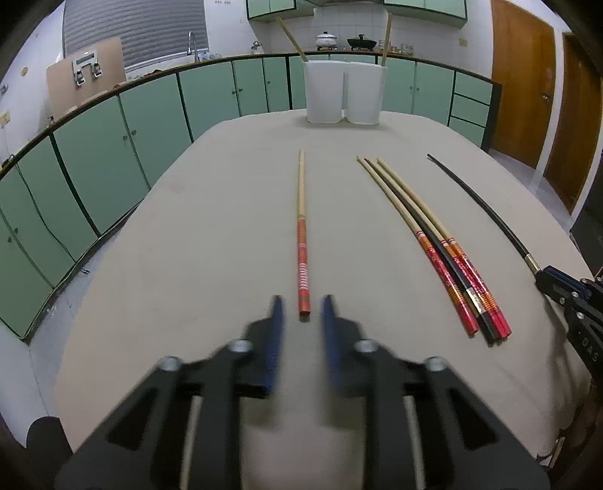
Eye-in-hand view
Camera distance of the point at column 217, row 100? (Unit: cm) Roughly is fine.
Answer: 138
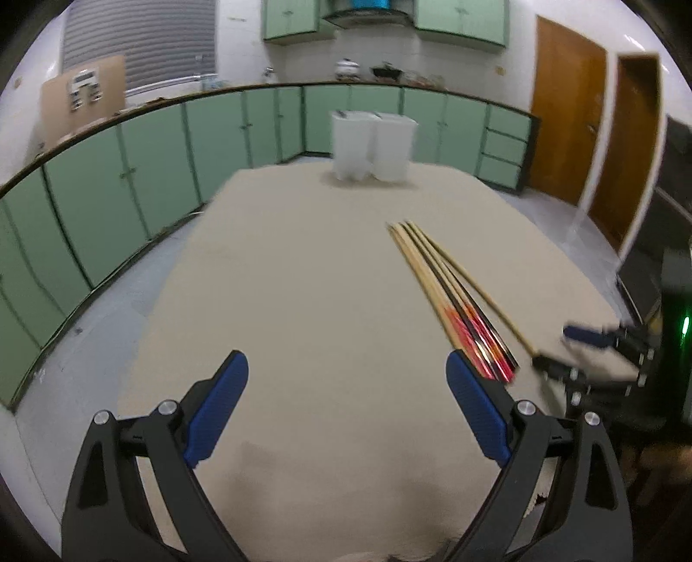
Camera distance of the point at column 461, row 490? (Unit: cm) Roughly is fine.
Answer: 12
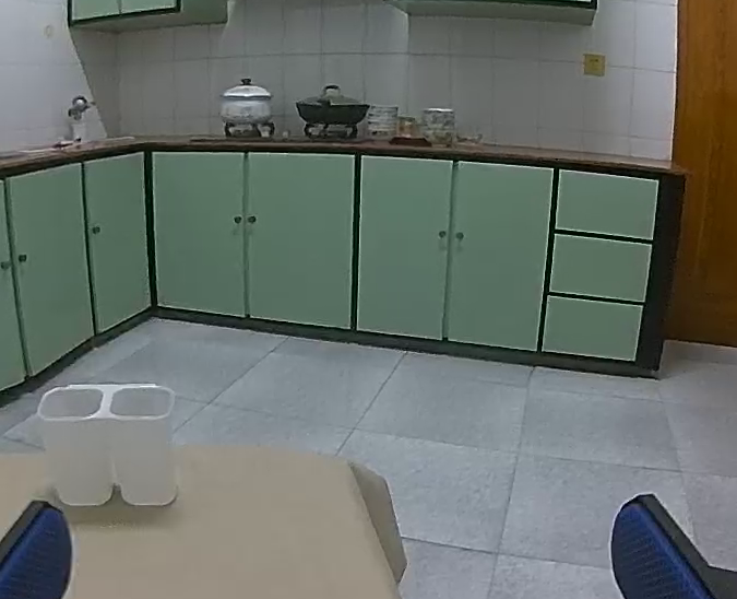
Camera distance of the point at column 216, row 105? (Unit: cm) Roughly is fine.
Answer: 314
